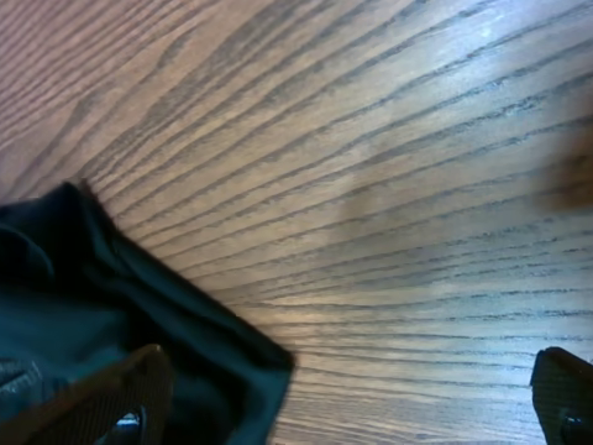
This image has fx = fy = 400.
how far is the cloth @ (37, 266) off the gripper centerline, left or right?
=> 18.2 cm to the left
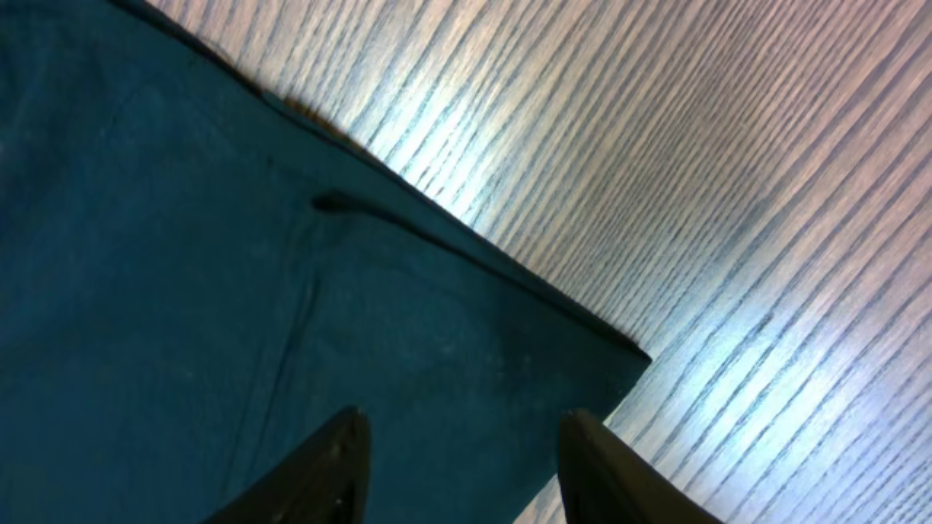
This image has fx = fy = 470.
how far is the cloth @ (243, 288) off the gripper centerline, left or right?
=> 10.2 cm to the left
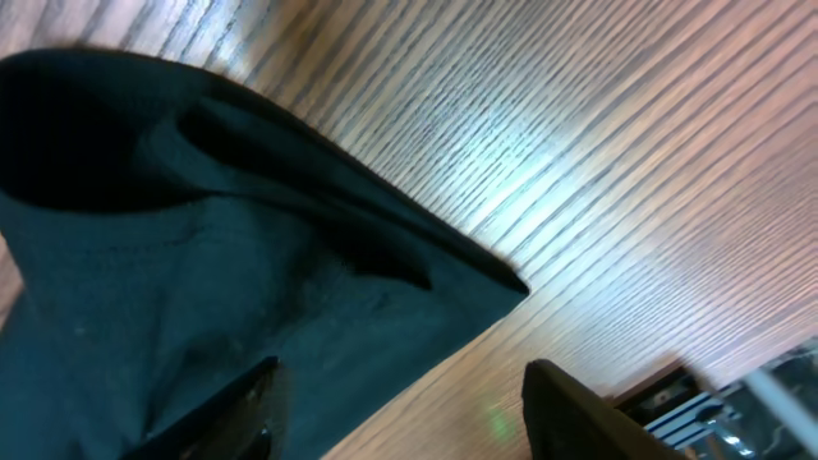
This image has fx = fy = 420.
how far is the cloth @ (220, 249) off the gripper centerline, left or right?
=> 7.2 cm to the left
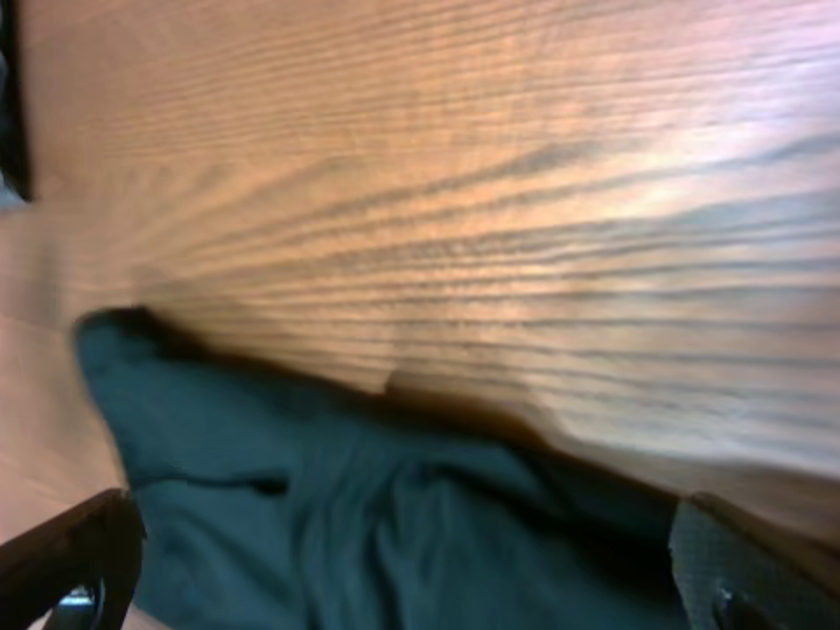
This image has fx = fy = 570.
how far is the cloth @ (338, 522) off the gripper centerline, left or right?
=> 2.9 cm to the left
